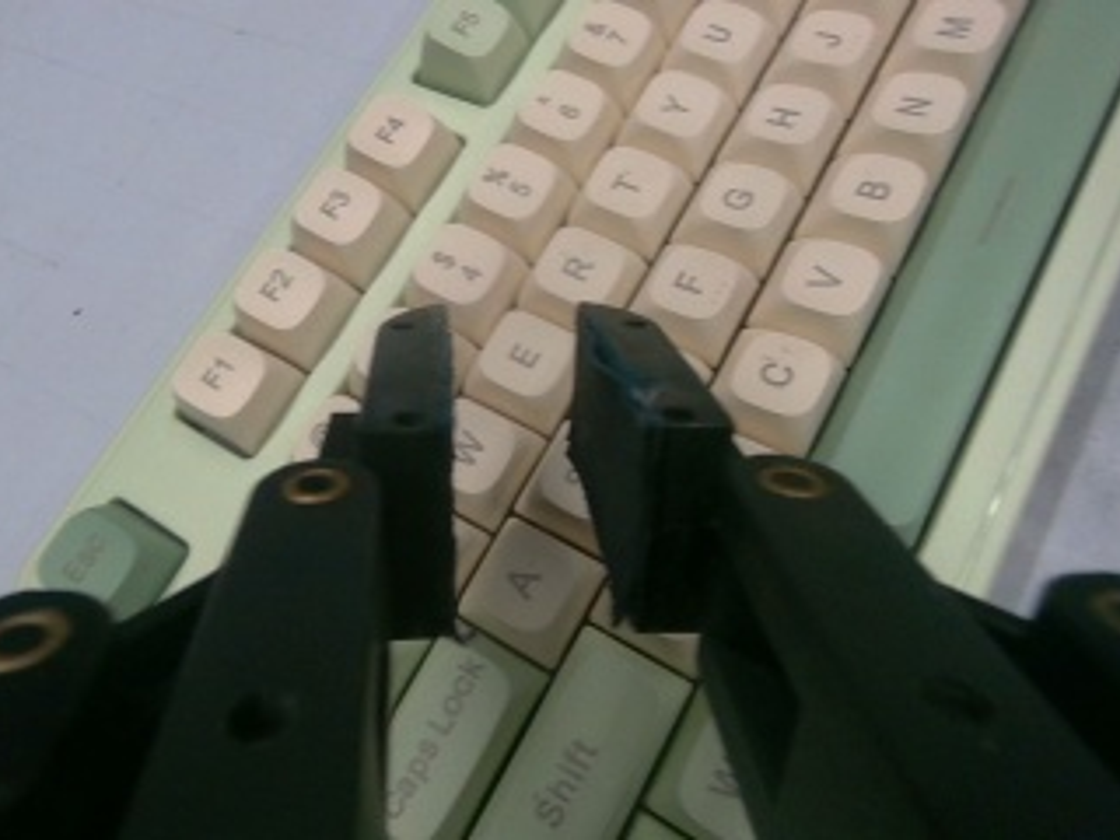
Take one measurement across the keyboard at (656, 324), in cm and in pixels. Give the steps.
Real size ≈ 13.3 cm
Edges: (354, 115), (999, 561)
Size in pixels = √((999 − 354)² + (561 − 115)²) = 784 px
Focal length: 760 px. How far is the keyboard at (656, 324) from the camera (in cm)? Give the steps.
Depth = focal length × real size / size in pixels = 760 × 13.3 / 784 = 12.9 cm
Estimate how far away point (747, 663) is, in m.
0.077
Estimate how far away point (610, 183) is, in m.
0.136
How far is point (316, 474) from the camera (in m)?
0.078
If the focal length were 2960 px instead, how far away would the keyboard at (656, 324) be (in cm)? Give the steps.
Depth = focal length × real size / size in pixels = 2960 × 13.3 / 784 = 50.2 cm
